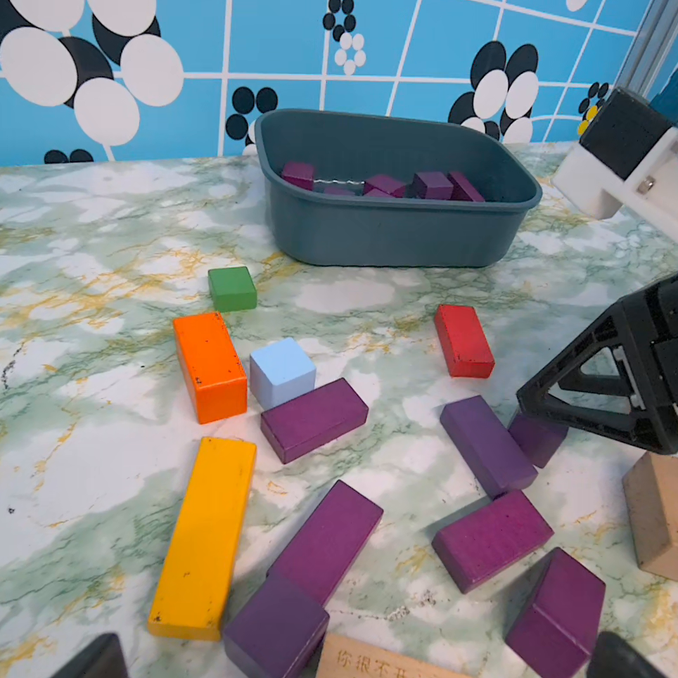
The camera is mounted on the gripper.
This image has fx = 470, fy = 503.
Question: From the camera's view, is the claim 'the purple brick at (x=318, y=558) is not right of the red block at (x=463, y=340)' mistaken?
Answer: No.

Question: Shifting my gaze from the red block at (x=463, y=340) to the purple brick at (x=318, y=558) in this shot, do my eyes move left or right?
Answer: Left.

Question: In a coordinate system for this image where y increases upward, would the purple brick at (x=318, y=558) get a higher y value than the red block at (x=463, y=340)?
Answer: No.

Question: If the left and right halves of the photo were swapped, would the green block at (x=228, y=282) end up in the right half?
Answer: Yes.

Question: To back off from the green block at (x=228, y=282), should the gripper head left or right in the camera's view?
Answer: Right.

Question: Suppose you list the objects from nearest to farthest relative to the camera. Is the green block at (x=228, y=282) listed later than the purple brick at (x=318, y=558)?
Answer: Yes.

